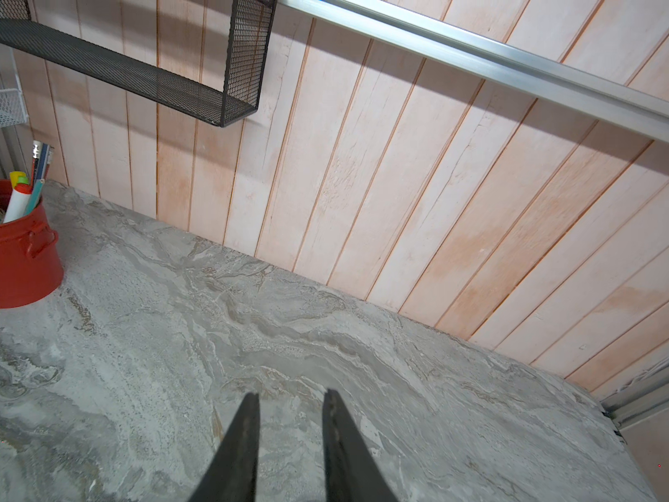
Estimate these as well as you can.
<question>Report the depth value at the wall planks located at (386, 195).</question>
<answer>approx. 46 centimetres</answer>
<question>Point (612, 159) is less than 20 centimetres from camera, true?</question>
<answer>no</answer>
<question>Let me know whether the bucket located at (8, 265) is farther from the camera than 20 centimetres.</question>
<answer>yes</answer>
<question>Point (582, 156) is how far from the camera?</question>
<answer>approx. 41 centimetres</answer>
<question>Give me the direct distance from the wall planks located at (386, 195) to the bucket located at (8, 265).</question>
<answer>approx. 50 centimetres</answer>
<question>If I'm looking through this camera, how far away is point (428, 255)?</question>
<answer>approx. 50 centimetres</answer>
